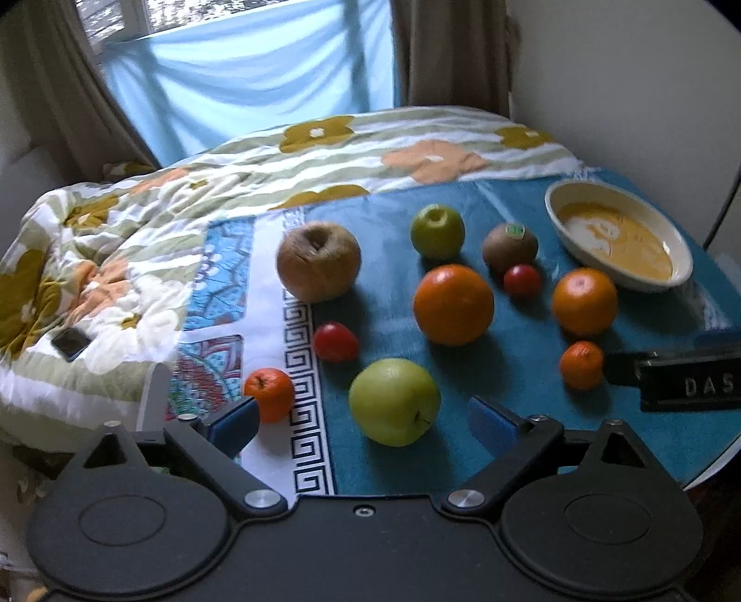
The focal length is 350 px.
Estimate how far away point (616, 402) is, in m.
0.21
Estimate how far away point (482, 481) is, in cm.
6.8
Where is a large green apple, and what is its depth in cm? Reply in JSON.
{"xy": [394, 402], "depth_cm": 19.4}
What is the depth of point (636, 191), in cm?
40.3
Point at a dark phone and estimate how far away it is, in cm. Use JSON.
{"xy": [71, 344], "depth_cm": 57.5}
